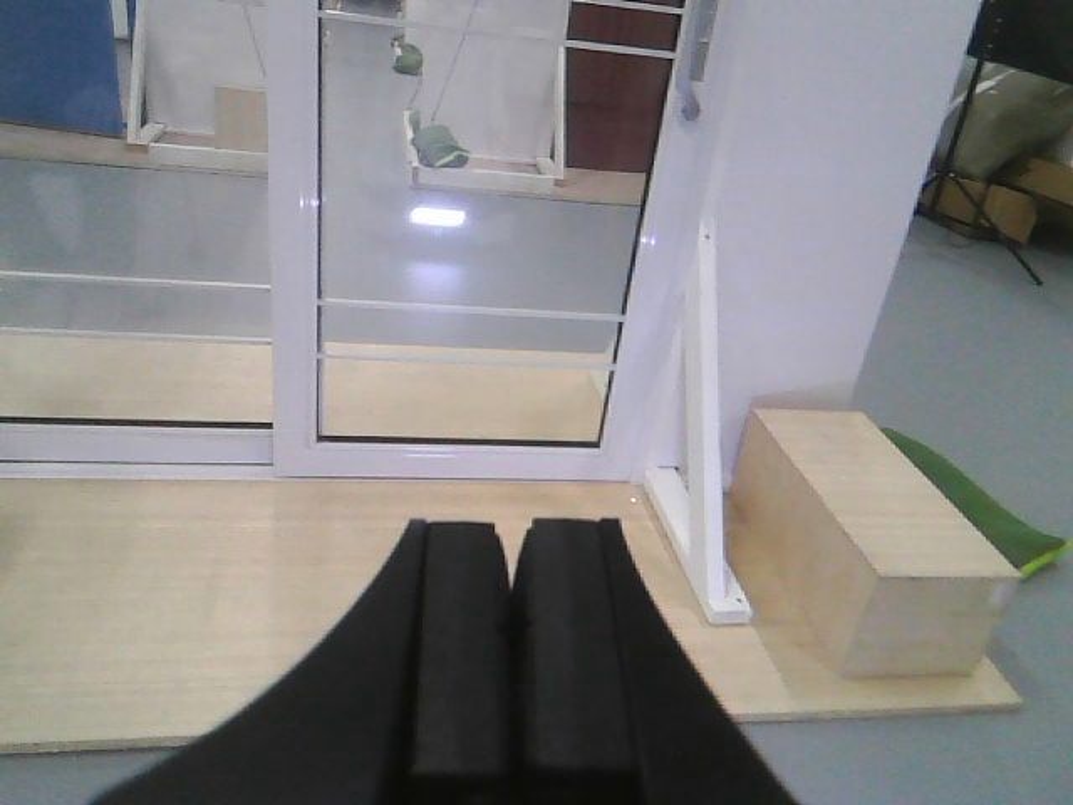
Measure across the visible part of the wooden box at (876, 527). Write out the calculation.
True span ≈ 31.8 cm
Endpoints: (798, 603), (926, 479)
Span in the image = √((926 − 798)² + (603 − 479)²) = 178 px
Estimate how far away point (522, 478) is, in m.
1.704
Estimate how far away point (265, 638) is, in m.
1.258
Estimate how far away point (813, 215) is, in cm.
154.1
